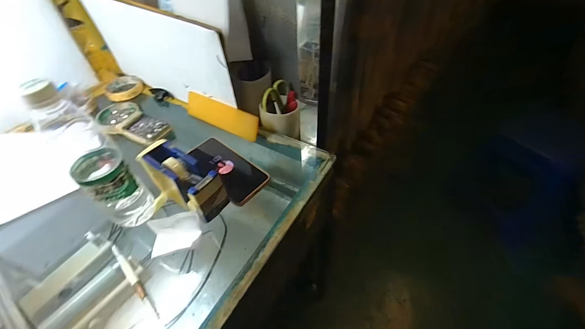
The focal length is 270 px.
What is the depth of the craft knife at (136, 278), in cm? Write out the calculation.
Edges: (112, 242), (157, 320)
True span across the view ≈ 11.5 cm
Span in the image = √((157 - 112)² + (320 - 242)²) = 90 px
Depth = focal length × true span / span in the image = 270 × 11.5 / 90 = 34.5 cm
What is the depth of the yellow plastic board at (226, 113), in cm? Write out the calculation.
Edges: (187, 102), (258, 130)
True span across the view ≈ 15.6 cm
Span in the image = √((258 - 187)² + (130 - 102)²) = 76 px
Depth = focal length × true span / span in the image = 270 × 15.6 / 76 = 55.4 cm
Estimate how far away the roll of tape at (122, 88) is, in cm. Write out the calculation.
Edges: (105, 92), (144, 84)
True span across the view ≈ 10.1 cm
Span in the image = √((144 - 105)² + (92 - 84)²) = 40 px
Depth = focal length × true span / span in the image = 270 × 10.1 / 40 = 68.2 cm
